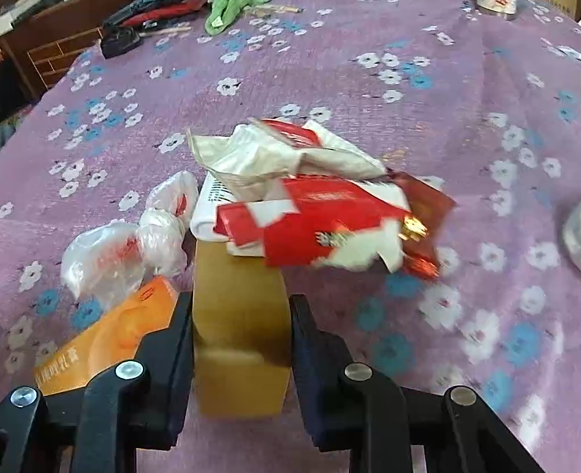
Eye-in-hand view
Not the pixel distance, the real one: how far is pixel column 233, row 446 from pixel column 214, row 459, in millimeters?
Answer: 12 millimeters
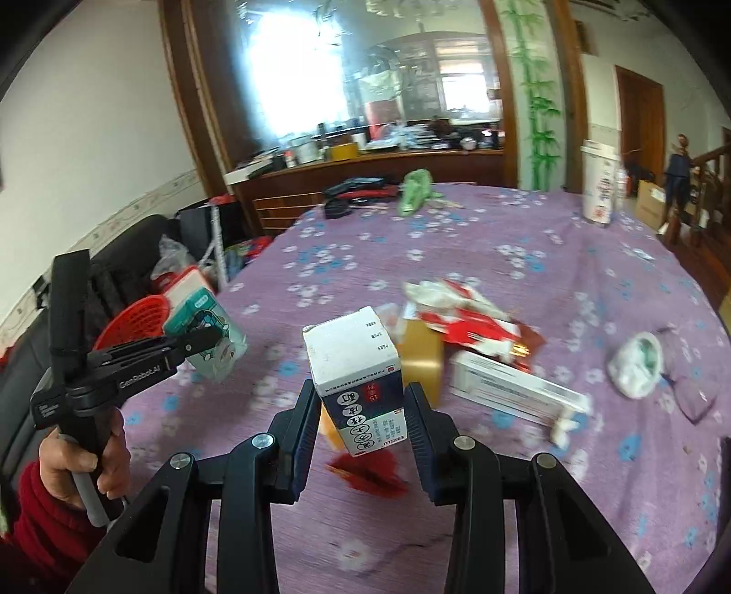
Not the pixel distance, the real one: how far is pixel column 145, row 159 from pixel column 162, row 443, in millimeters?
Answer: 1653 millimeters
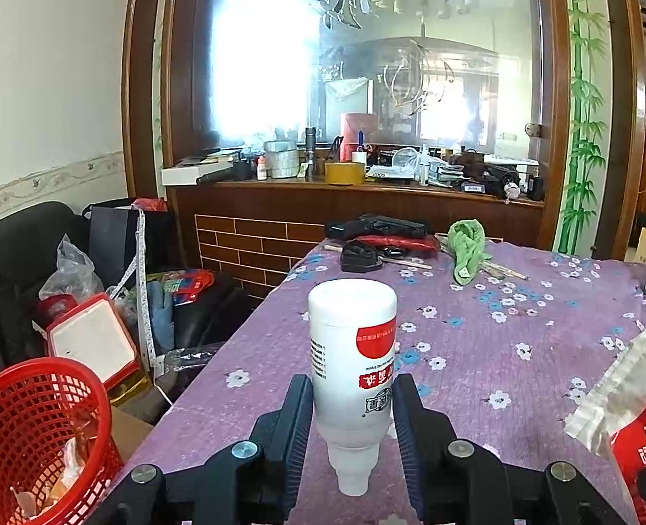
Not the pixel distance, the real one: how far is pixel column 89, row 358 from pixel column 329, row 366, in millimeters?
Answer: 777 millimeters
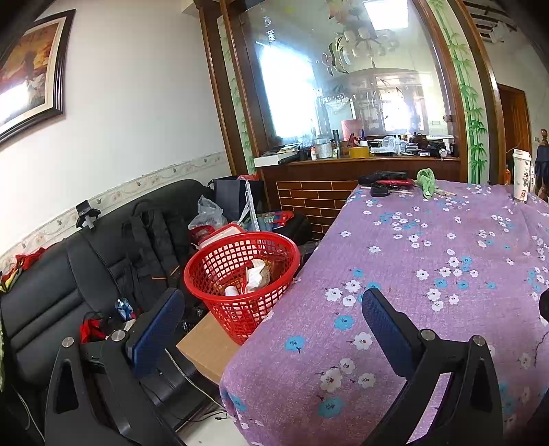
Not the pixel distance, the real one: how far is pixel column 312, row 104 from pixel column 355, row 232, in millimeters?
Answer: 1037 millimeters
